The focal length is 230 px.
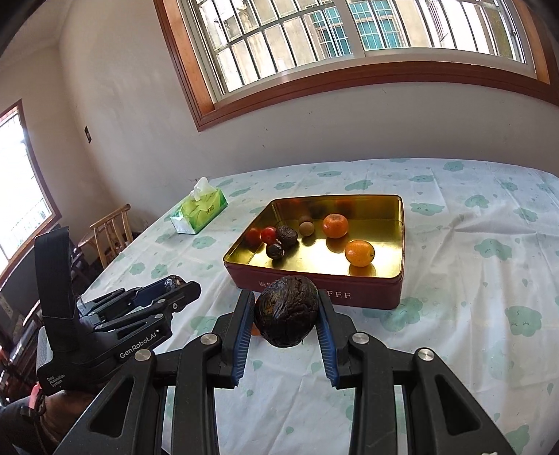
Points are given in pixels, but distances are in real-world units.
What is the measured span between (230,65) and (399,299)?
1.192 metres

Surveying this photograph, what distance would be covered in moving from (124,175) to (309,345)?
2136mm

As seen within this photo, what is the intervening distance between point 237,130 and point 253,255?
69.8 cm

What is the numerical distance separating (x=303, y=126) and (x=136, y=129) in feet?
3.927

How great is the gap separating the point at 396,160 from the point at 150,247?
2.382ft

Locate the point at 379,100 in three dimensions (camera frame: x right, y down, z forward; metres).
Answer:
(0.304, -0.396, 0.565)

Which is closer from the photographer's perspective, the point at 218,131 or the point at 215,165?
the point at 218,131

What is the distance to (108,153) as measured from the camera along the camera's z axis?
1615mm

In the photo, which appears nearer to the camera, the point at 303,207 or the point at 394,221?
the point at 394,221

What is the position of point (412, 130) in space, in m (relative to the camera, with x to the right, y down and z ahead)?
(0.410, -0.307, 0.562)

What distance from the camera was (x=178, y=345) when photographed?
10.08 inches

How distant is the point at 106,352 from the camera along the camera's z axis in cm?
9.1

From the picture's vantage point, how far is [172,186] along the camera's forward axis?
135.3 centimetres

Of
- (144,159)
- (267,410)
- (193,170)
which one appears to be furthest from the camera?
(144,159)

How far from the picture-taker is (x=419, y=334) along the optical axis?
17.8 centimetres

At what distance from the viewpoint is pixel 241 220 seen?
0.507 m

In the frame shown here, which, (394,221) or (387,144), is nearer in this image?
(394,221)

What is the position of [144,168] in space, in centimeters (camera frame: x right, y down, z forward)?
(-99.2, -44.6, 140.6)

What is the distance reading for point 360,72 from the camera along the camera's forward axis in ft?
1.745

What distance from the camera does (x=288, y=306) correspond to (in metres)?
0.096

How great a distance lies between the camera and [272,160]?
0.889m

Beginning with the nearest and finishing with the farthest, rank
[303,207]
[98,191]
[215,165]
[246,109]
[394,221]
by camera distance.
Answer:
[394,221], [303,207], [246,109], [215,165], [98,191]

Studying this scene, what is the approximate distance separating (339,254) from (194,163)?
104.7cm
